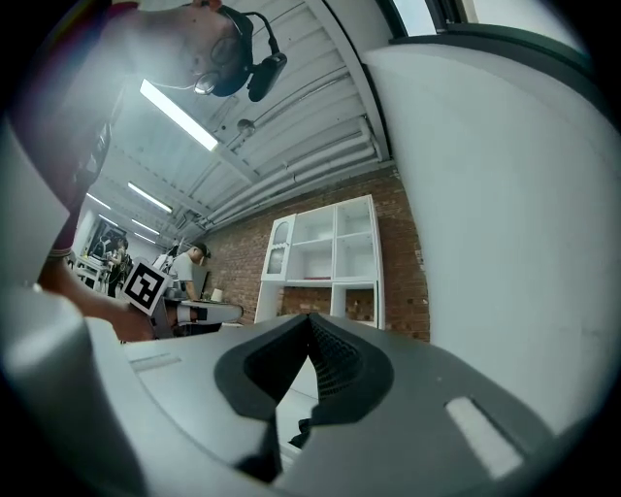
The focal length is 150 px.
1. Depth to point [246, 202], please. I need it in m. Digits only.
2.27
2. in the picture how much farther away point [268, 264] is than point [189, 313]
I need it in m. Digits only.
1.16
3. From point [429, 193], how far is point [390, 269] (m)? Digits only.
0.64
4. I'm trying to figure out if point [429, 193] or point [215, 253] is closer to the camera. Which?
point [429, 193]
